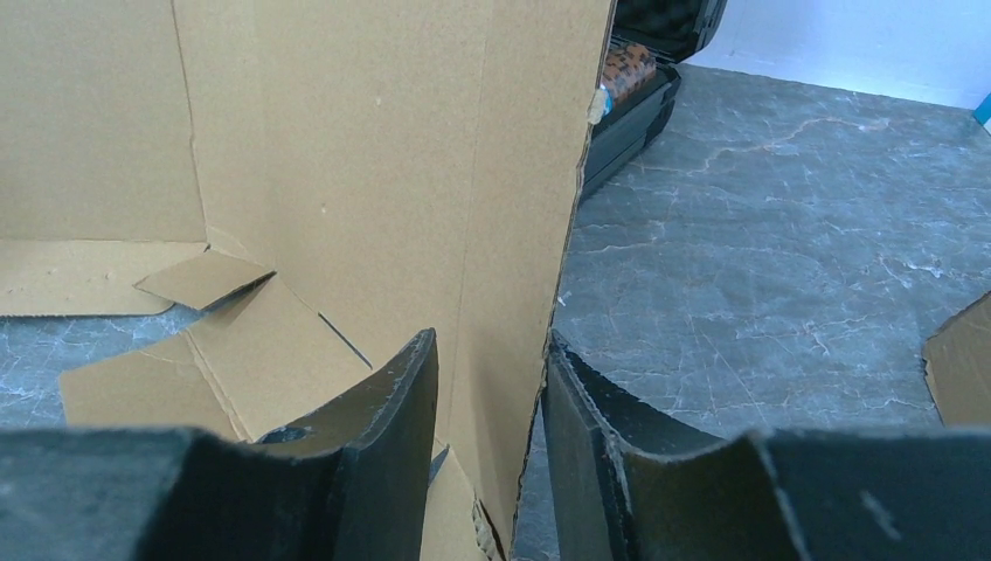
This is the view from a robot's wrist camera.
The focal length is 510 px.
Suppose I mirror this picture across its horizontal axis. Would the cardboard at (297,140) then appear on the right or left?
Answer: Left
A person stands in front of the camera, facing it. Which of their hands, left or right, is nearer to the case at (672,26)?
Answer: Left
